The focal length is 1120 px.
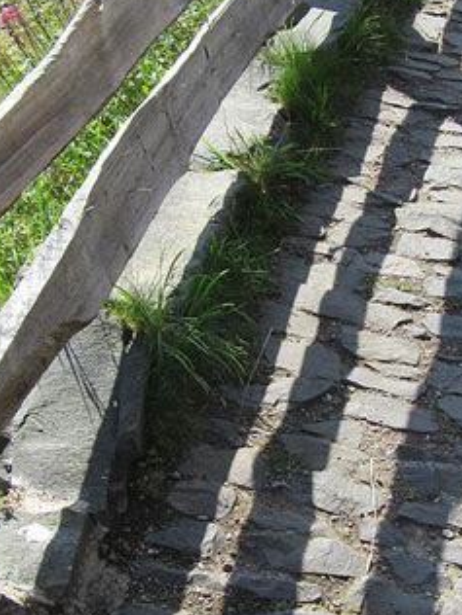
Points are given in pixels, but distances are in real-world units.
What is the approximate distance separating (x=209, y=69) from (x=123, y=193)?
0.80m

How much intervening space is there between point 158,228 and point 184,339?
596 mm

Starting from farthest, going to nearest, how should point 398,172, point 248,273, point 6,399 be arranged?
point 398,172 → point 248,273 → point 6,399

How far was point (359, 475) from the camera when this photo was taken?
295 cm

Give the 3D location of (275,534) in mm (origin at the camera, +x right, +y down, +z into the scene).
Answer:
(112, 569, 2783)

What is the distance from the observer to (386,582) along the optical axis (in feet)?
8.73

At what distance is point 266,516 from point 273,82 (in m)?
2.12

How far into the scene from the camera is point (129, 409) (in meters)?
2.91

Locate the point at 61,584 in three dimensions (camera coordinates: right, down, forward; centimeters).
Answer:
(-38, 62, 250)

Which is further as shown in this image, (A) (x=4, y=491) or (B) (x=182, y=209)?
(B) (x=182, y=209)

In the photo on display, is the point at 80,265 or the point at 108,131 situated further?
the point at 108,131

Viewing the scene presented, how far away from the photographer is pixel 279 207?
3.91 meters

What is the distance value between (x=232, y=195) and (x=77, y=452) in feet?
4.22

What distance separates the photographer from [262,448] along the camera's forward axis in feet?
9.95

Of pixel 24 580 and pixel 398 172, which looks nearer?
pixel 24 580

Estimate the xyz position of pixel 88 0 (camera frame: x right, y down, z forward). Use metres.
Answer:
(-0.33, -0.72, 2.68)

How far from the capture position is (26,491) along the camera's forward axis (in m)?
2.71

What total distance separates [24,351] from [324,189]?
191 cm

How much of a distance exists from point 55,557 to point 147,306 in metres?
0.82

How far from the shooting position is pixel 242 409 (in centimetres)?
316

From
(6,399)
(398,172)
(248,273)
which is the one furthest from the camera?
(398,172)

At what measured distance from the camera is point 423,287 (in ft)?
12.0

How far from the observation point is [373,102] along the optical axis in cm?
472
